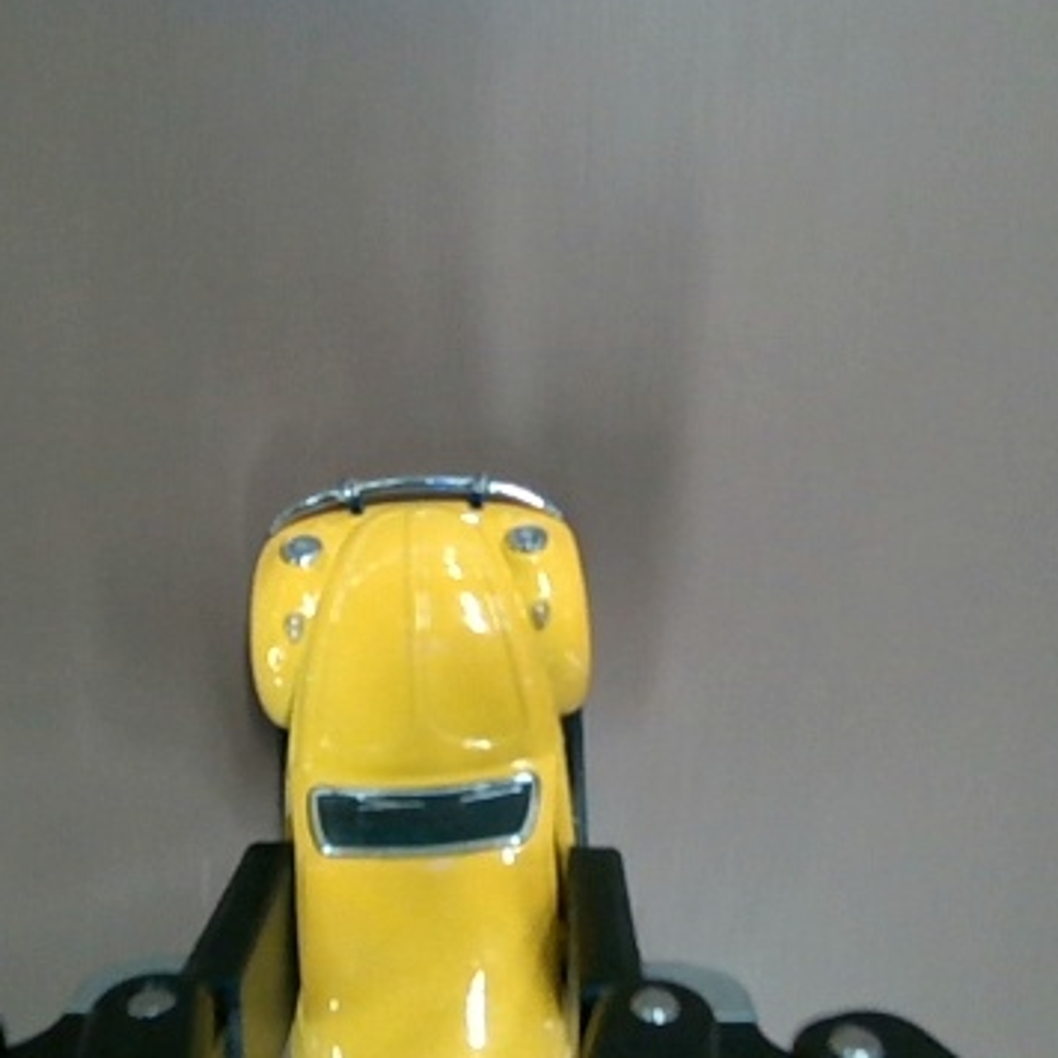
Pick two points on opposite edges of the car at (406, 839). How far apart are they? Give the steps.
Real size ≈ 3.6 cm
Edges: (292, 839), (575, 839)
Size in pixels = 575 − 292 = 283 px
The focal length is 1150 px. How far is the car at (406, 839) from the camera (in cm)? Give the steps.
Distance from the camera = focal length × real size / size in pixels = 1150 × 3.6 / 283 = 14.6 cm
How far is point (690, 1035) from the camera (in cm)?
11.2
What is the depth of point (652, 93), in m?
0.169
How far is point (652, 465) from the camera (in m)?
0.176
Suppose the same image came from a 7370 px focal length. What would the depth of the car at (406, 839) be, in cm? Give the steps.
Distance from the camera = focal length × real size / size in pixels = 7370 × 3.6 / 283 = 93.8 cm
